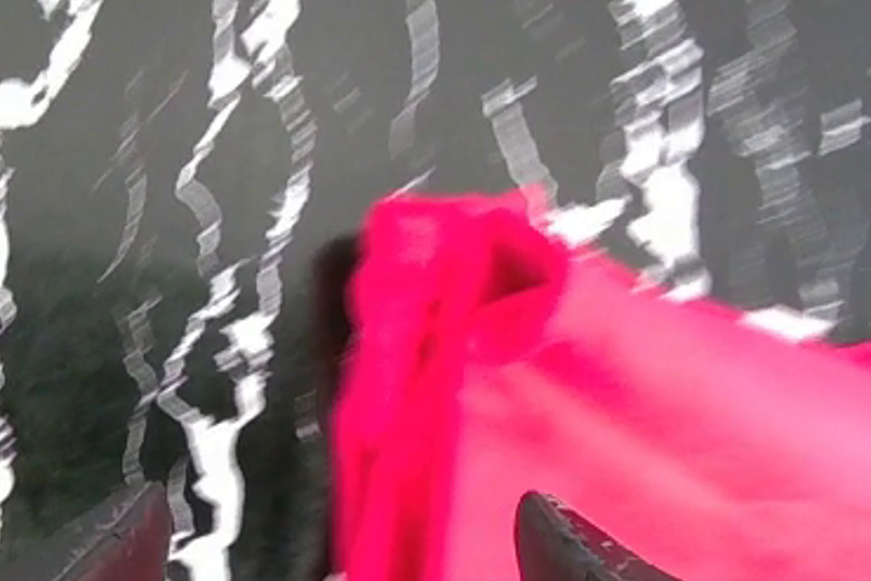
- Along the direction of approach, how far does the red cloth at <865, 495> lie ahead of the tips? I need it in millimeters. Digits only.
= 65
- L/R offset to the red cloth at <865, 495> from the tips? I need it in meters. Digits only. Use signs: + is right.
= +0.145
